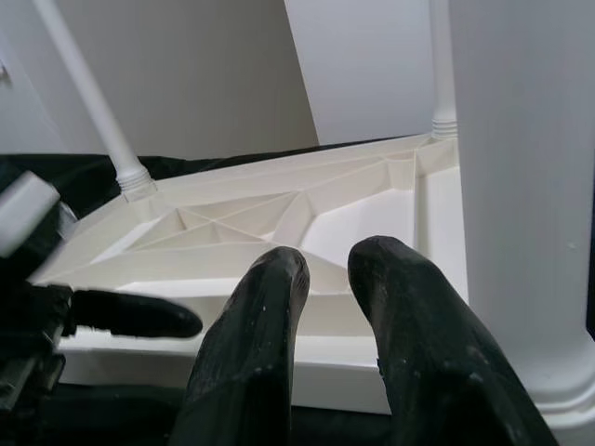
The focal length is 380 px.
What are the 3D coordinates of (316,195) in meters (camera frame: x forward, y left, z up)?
(0.372, -0.019, 0.022)

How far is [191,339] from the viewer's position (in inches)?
8.37

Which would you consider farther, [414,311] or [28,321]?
[28,321]

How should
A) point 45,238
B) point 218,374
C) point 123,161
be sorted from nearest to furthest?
1. point 218,374
2. point 45,238
3. point 123,161

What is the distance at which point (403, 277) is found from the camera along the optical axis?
7.3cm

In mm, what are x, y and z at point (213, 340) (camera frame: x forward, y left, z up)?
(65, 15, -21)

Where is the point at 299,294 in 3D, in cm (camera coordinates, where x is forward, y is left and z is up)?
(8.3, -0.1, -1.7)

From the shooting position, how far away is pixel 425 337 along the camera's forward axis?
61mm

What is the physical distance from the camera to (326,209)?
367mm

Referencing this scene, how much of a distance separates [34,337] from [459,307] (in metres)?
0.18

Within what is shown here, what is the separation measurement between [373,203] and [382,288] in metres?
0.28

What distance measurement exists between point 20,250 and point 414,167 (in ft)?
1.00

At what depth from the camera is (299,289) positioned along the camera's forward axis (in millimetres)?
84

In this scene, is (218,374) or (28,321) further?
(28,321)

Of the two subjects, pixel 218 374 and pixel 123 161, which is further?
pixel 123 161

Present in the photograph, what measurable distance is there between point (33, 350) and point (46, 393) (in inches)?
0.96

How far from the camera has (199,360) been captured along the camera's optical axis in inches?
2.55

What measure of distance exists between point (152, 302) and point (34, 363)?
0.188ft

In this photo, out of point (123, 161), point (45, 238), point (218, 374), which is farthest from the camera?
point (123, 161)

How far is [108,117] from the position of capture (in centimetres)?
54.8

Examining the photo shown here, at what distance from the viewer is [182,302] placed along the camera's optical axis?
0.22 metres

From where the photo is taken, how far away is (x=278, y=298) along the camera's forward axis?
71mm
